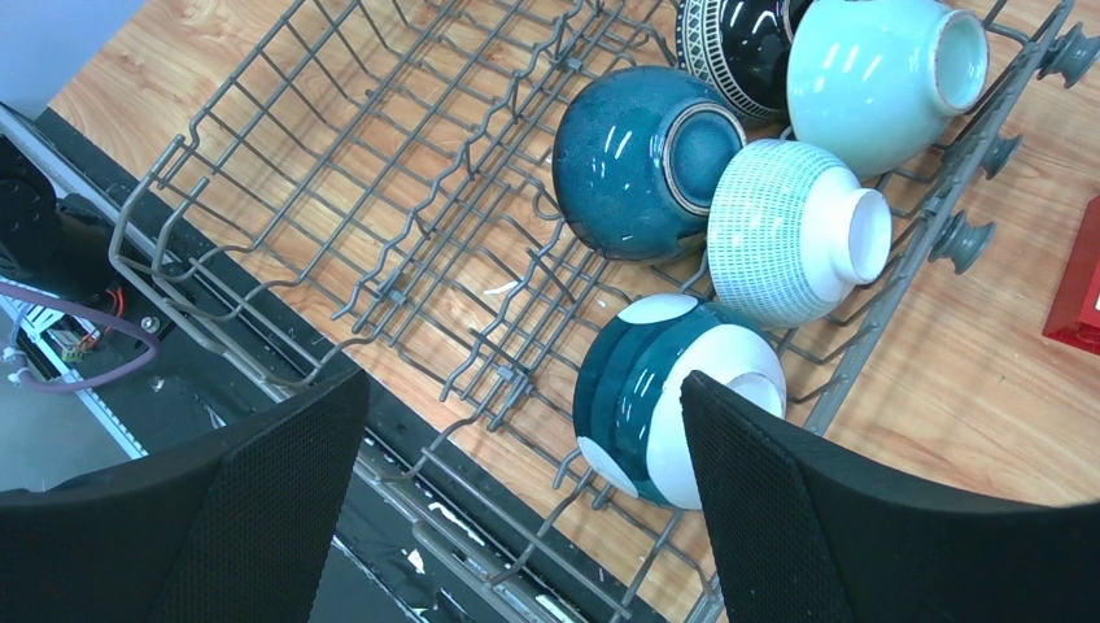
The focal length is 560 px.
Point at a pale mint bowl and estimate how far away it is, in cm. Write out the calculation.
Pixel: (887, 70)
Opposite edges: (788, 89), (982, 89)
Apparent size = 982 − 788 = 194 px
Actual size ≈ 10.1 cm
Distance from the camera = focal length × actual size / apparent size = 560 × 10.1 / 194 = 29.2 cm
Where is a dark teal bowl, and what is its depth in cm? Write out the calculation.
Pixel: (651, 133)
Opposite edges: (601, 255), (678, 72)
Apparent size = √((678 − 601)² + (255 − 72)²) = 199 px
Actual size ≈ 11.1 cm
Distance from the camera = focal length × actual size / apparent size = 560 × 11.1 / 199 = 31.2 cm
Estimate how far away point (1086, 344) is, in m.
0.32
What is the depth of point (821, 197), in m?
0.28
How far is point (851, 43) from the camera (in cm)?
29.9
